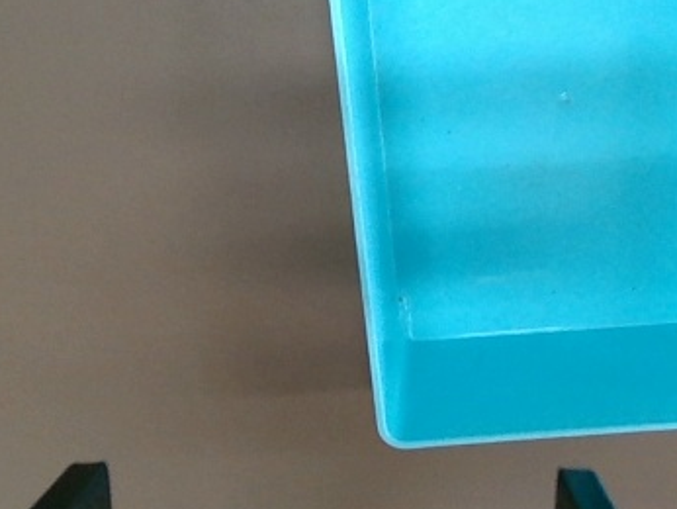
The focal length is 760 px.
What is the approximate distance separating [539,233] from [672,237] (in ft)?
0.269

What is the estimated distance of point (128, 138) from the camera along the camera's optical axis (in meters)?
0.463

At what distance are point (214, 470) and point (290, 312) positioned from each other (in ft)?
0.448

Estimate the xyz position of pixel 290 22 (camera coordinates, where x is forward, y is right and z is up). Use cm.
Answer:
(42.9, -2.7, 13.3)

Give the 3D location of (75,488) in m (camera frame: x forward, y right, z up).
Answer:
(0.142, -0.047, -0.042)

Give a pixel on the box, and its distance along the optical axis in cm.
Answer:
(603, 412), 39.9 cm

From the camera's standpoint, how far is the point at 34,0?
43.8 centimetres

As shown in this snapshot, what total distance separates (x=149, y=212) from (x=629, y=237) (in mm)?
297

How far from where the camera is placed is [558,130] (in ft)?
1.428

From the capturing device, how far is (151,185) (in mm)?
472

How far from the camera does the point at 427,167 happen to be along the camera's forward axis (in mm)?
451

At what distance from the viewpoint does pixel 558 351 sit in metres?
0.460

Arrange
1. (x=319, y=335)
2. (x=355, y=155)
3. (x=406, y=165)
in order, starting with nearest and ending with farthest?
1. (x=355, y=155)
2. (x=406, y=165)
3. (x=319, y=335)

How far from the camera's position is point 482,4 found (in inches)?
16.29

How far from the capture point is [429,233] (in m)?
0.466

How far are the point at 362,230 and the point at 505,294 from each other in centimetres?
14.4

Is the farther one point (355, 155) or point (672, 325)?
point (672, 325)

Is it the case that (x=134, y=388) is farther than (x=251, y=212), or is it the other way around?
(x=134, y=388)
